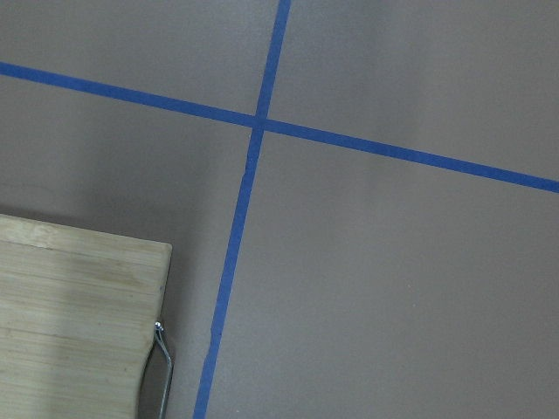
Question: Depth of the surface at (396, 128) from the viewer (centimetres)? Tell me briefly.
Answer: 35.7 centimetres, roughly.

Question: How far off is the surface at (59, 394) from whoever took this picture (centimetres)? Tell me briefly.
Answer: It's about 32.0 centimetres away.

Question: Camera distance of the surface at (325, 153) (centimetres)? Tell me briefly.
Answer: Roughly 35.3 centimetres.

Question: How far into the scene is the surface at (417, 161), counting from the camera (centimetres)? Tell me briefly.
Answer: Estimated at 35.8 centimetres.

Question: How far away from the viewer does the surface at (275, 120) sit (centimetres)? Tell me briefly.
Answer: It's roughly 35.0 centimetres from the lens.

Question: Would you say the surface at (541, 142) sits under 30 centimetres away from the camera?
Answer: no

Question: the camera and the surface at (412, 388) less than 10 centimetres apart?
Answer: no

